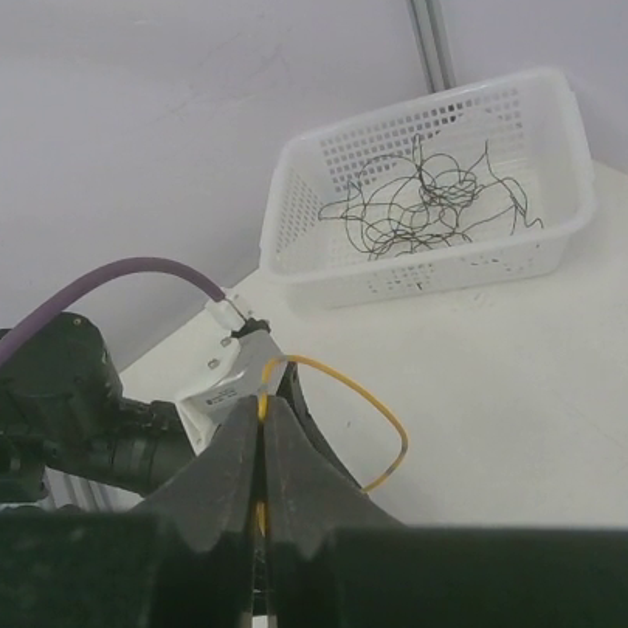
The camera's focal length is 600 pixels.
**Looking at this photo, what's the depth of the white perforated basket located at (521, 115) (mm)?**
It's about 746 mm away.

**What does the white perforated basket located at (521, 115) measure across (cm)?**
36.0 cm or so.

